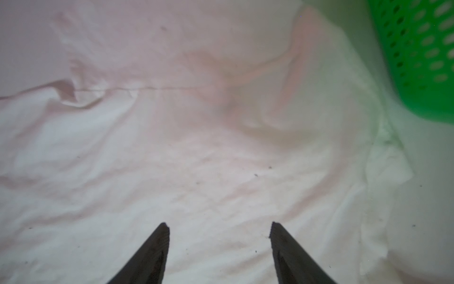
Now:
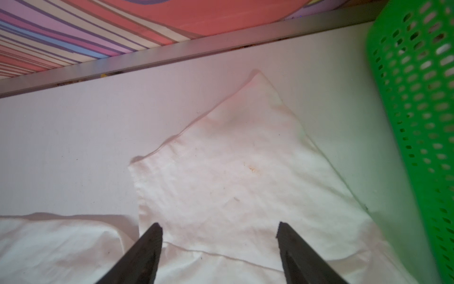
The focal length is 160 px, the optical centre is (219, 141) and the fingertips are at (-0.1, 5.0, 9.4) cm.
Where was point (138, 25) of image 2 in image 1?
out of view
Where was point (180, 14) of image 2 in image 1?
out of view
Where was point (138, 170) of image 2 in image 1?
[60, 24]
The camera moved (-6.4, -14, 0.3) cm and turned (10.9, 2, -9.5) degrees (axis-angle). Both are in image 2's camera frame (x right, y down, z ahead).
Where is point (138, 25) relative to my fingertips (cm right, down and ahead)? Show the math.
Match in image 1: out of view, so can't triangulate
Depth ≈ 18.6 cm
Right of the camera ≈ -9.3 cm
Down from the camera ≈ -12.7 cm
From the fingertips = (right, down, depth) - fingertips = (-9.3, -12.7, 18.6) - (-0.1, 5.0, 9.4) = (-9.2, -17.7, 9.2) cm
Between the fingers? no
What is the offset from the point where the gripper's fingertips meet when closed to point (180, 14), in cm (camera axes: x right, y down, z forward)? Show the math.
Match in image 1: out of view, so can't triangulate
Depth ≈ 18.0 cm
Right of the camera ≈ -4.4 cm
Down from the camera ≈ -13.4 cm
From the fingertips = (right, down, depth) - fingertips = (-4.4, -13.4, 18.0) - (-0.1, 5.0, 9.4) = (-4.3, -18.4, 8.6) cm
Between the fingers? no
